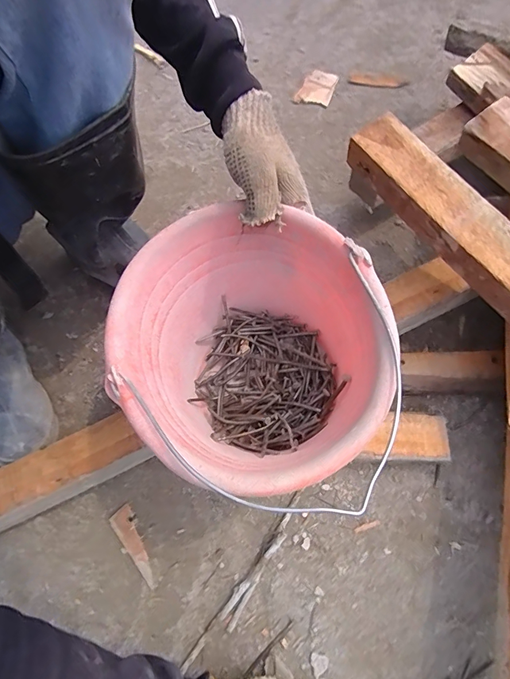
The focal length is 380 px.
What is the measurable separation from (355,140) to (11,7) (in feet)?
1.06

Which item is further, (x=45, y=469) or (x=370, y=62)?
(x=370, y=62)

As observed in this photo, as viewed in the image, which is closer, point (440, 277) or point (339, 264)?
point (339, 264)

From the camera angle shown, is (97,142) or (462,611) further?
(462,611)

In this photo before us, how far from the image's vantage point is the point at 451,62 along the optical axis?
2.697 feet

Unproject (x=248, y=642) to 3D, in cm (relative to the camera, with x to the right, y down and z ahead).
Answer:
(-0.7, 32.9, 41.7)

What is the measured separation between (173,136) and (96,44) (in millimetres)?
524

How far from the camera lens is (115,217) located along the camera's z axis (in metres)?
0.46

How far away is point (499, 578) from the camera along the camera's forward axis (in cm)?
43.9

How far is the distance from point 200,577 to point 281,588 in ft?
0.31

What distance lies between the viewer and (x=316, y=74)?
791mm

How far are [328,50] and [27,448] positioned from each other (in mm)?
942

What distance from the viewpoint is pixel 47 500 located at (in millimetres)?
439

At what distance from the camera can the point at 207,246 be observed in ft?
1.28

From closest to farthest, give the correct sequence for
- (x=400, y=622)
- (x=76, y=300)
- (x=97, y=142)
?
(x=97, y=142) → (x=400, y=622) → (x=76, y=300)

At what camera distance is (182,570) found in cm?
44.7

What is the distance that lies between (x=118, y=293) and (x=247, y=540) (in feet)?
1.06

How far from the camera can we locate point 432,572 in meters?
0.44

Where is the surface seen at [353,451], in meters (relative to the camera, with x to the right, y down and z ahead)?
(0.065, 0.074, 0.253)

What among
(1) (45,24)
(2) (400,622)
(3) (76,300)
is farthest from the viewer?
(3) (76,300)

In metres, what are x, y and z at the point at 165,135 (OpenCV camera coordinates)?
(-0.170, -0.389, 0.730)

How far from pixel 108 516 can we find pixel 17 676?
24.4cm

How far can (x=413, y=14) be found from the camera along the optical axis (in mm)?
893
